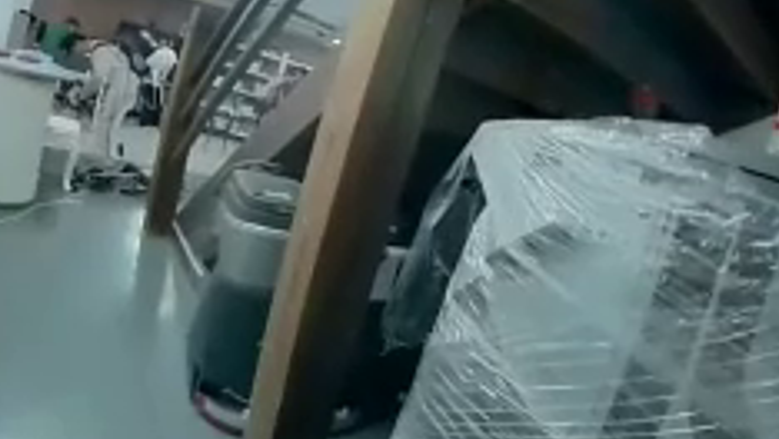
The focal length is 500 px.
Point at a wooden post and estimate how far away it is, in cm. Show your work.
Position in the image: (397, 38)
Opposite edges: (349, 33), (441, 62)
Size in the image = sqrt((441 - 349)^2 + (62 - 33)^2) = 96 px
True size ≈ 18.7 cm
Depth = focal length * true size / size in the image = 500 * 18.7 / 96 = 97.4 cm
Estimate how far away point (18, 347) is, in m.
1.236
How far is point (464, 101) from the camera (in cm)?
136.1
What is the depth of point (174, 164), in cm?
238.7
